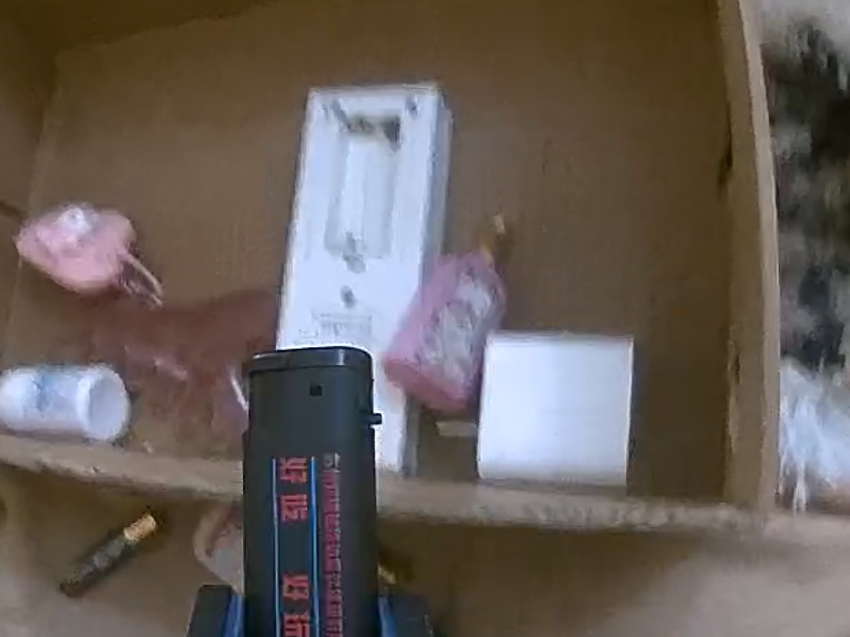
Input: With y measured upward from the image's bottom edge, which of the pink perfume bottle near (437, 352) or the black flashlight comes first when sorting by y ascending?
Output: The black flashlight
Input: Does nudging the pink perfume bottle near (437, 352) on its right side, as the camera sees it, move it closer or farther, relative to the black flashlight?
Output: Closer
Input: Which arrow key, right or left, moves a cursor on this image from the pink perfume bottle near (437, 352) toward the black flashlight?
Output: Left
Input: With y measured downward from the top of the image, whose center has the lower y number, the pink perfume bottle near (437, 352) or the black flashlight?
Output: The pink perfume bottle
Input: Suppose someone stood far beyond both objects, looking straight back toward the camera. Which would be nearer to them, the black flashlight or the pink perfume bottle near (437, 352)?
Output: The pink perfume bottle
